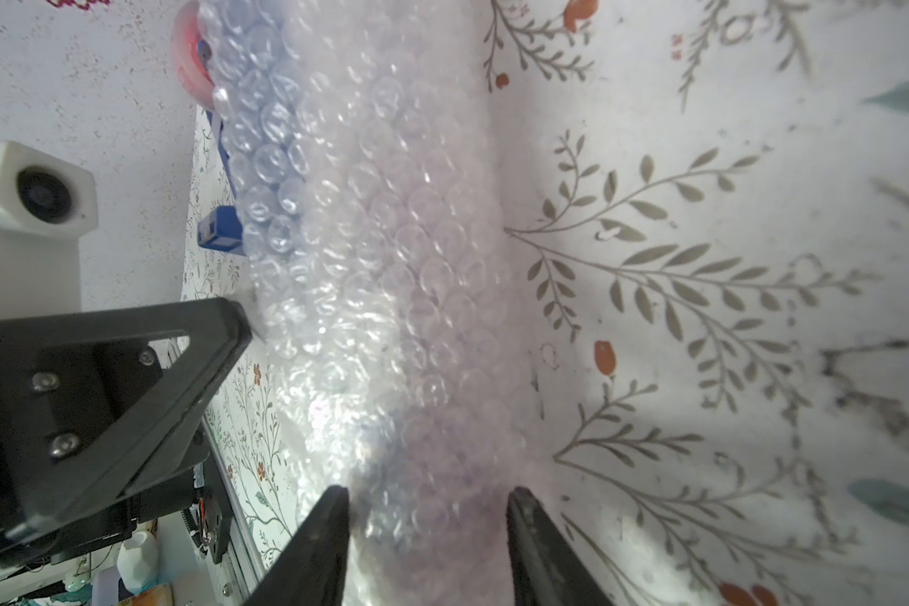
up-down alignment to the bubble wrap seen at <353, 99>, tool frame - 9.3 cm up.
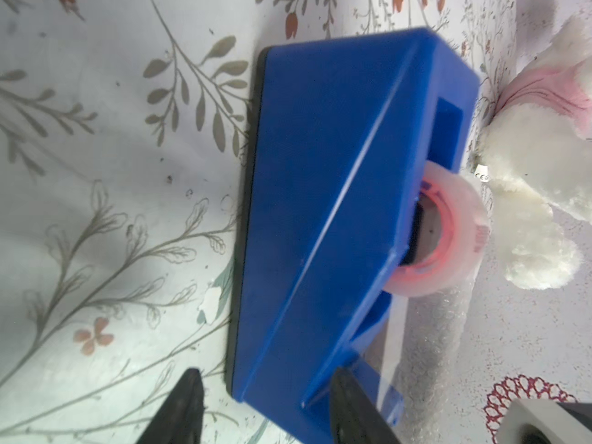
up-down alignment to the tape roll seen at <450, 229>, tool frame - 3.5 cm up.
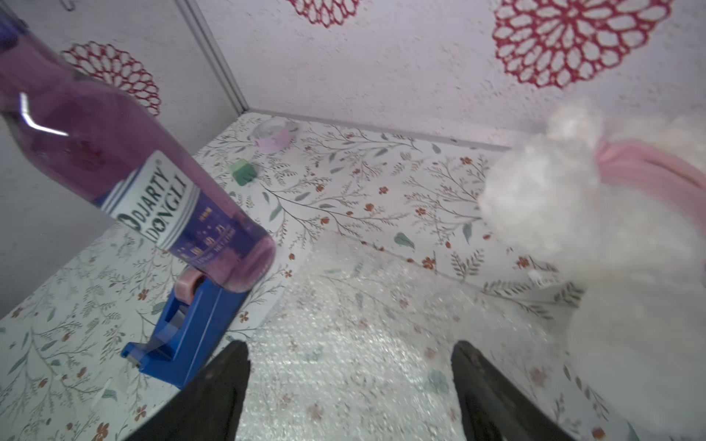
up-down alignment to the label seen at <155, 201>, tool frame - 3.4 cm up.
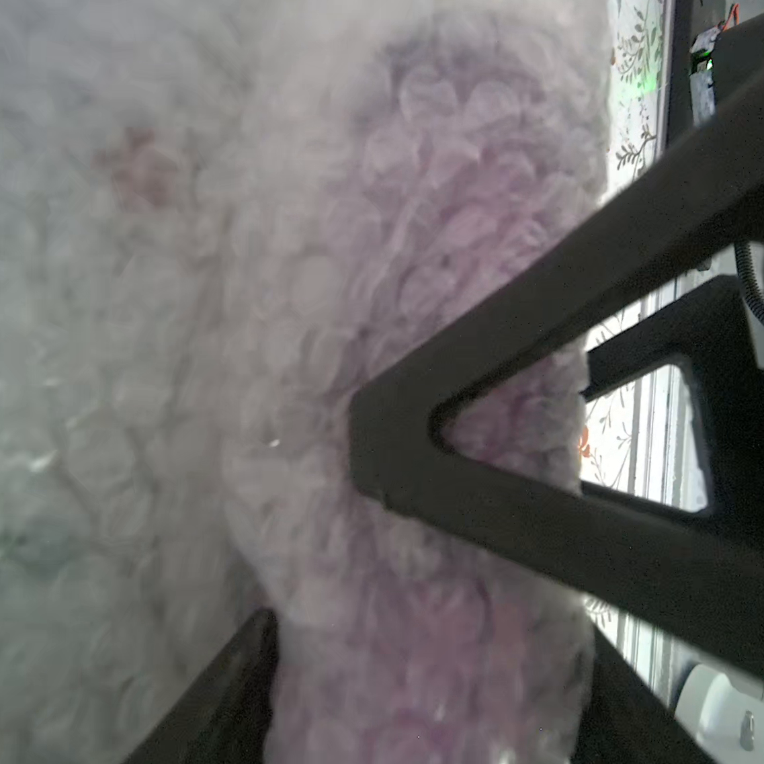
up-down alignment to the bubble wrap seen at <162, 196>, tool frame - 7.9 cm up.
